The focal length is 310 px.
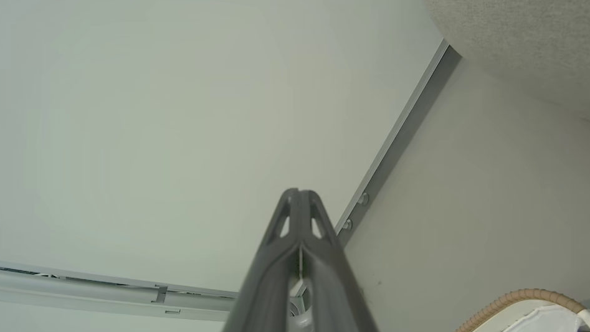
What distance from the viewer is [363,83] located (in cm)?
64.9

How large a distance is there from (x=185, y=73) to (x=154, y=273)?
555 millimetres

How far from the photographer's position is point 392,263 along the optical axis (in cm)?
71.7

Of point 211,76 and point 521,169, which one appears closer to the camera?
point 521,169

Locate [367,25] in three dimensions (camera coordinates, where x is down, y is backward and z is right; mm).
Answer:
(-271, -593, 141)

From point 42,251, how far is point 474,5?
95.7 cm

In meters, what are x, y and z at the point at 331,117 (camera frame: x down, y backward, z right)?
(-0.107, -0.678, 0.082)

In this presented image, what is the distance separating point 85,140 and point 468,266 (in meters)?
0.773

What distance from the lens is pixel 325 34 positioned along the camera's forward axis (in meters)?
0.589

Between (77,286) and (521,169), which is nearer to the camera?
(521,169)

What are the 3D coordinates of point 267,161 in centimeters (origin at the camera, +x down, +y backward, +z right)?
(-1.1, -70.6, -6.3)

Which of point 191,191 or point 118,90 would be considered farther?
point 191,191

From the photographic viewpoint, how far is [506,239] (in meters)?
0.489

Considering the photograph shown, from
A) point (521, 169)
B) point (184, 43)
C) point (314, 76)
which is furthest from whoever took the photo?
point (314, 76)

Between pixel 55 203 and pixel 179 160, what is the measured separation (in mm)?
297

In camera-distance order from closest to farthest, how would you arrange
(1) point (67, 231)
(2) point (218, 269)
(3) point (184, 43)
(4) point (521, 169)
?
(4) point (521, 169) < (3) point (184, 43) < (1) point (67, 231) < (2) point (218, 269)

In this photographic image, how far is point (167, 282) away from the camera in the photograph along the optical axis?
840mm

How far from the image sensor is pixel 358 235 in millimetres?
870

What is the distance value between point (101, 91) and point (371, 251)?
715 mm

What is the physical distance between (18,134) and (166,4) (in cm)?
39.1

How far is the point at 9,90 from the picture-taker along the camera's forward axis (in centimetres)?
53.3

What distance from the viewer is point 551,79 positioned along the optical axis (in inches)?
9.44

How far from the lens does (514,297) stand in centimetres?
31.5
